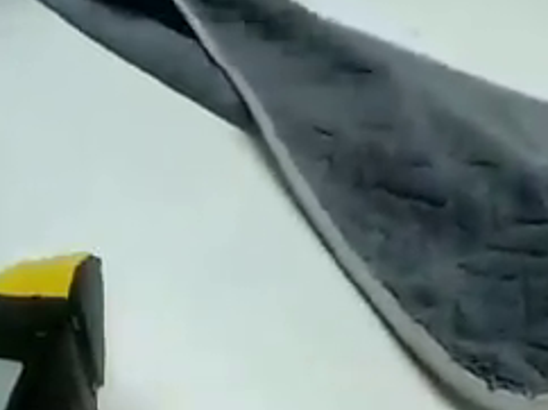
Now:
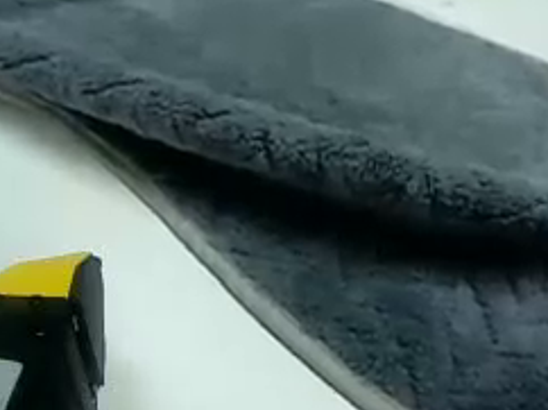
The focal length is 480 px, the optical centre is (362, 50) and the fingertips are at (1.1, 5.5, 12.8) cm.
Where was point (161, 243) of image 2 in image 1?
[155, 243]
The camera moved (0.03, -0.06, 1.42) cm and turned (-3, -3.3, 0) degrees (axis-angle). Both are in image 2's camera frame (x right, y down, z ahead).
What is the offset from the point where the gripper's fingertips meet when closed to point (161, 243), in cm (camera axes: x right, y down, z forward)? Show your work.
In image 1: (155, 243)
Lens distortion: too large to triangulate
Depth ≈ 15.5 cm
Right of the camera ≈ -7.4 cm
Down from the camera ≈ 7.1 cm
Offset = (right, down, depth) - fingertips = (-7.4, 7.1, 15.5) - (1.1, 5.5, 12.8) = (-8.5, 1.6, 2.7) cm
Between the fingers? no
